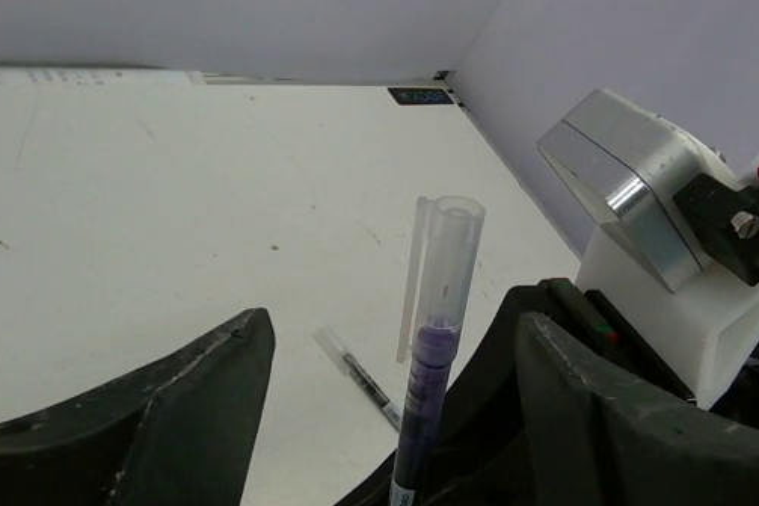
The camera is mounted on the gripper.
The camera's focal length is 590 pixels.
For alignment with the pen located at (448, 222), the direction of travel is right.
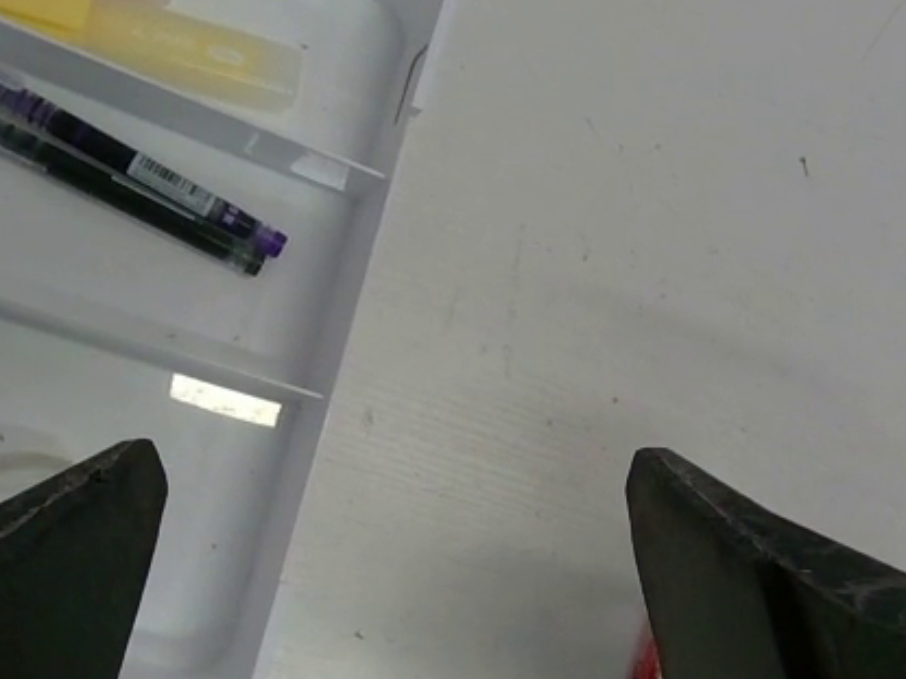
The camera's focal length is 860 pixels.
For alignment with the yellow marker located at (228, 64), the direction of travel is left.
